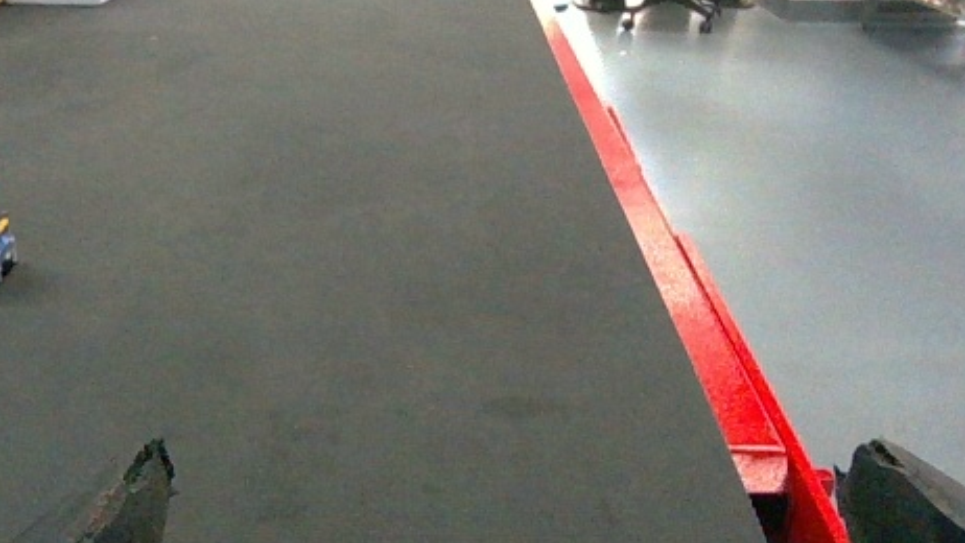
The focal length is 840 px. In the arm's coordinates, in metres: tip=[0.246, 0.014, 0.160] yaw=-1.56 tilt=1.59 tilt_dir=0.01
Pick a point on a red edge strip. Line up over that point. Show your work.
Red edge strip: at (681, 322)
Going straight down, the gripper lands: below the picture
Offset right in the picture ≈ 0.144 m
Offset up in the picture ≈ 0.363 m
Picture right, in the arm's axes = (cos(yaw), sin(yaw)) = (cos(-1.56), sin(-1.56)) = (0.011, -1.000)
Picture up, in the arm's axes = (-sin(yaw), cos(yaw)) = (1.000, 0.011)
Move = offset right × picture right + offset up × picture up = 0.144 × (0.011, -1.000) + 0.363 × (1.000, 0.011) = (0.365, -0.140) m
New position = tip + move = (0.246, 0.014) + (0.365, -0.140) = (0.611, -0.126) m
Distance to move = √(0.365² + (-0.140)²) = 0.391 m
Already lined up (within 0.02 m)? 0.391 ≥ 0.02, so no
